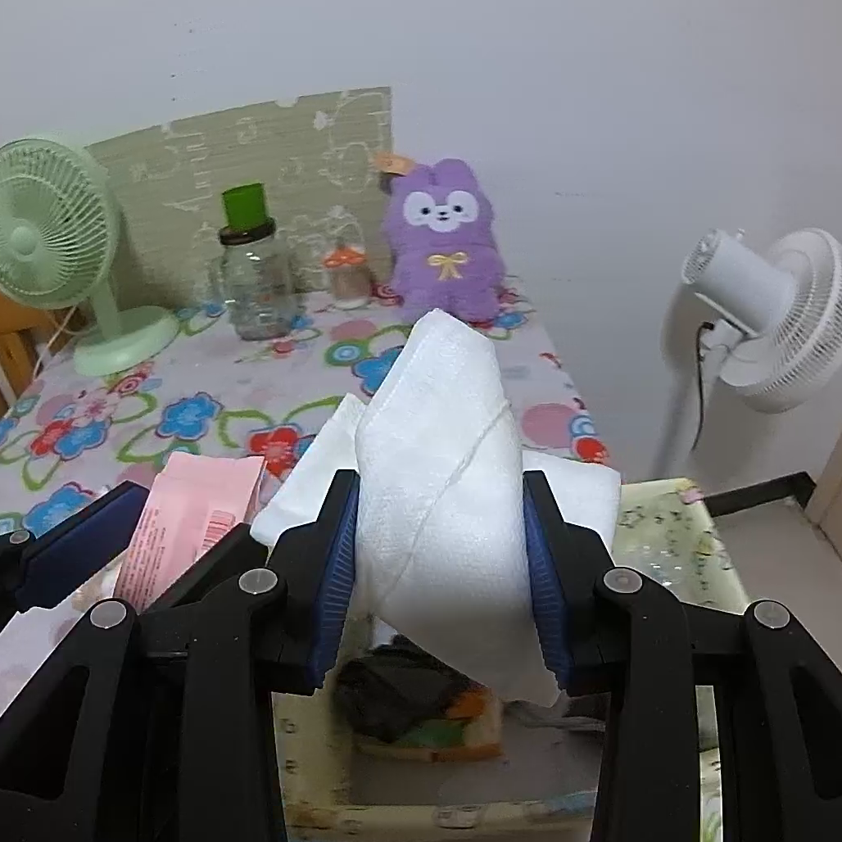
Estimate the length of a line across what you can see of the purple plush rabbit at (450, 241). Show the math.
Actual size ≈ 12.4 cm
Edge pixels: (392, 249), (492, 236)
Apparent size = sqrt((492 - 392)^2 + (249 - 236)^2) = 101 px
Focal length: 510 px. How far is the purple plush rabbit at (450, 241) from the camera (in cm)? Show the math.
Depth = focal length * actual size / apparent size = 510 * 12.4 / 101 = 62.6 cm
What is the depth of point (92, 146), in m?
0.573
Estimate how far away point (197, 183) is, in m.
0.632
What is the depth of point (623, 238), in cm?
73.2
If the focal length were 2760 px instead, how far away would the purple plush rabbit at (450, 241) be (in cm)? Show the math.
Depth = focal length * actual size / apparent size = 2760 * 12.4 / 101 = 338.9 cm
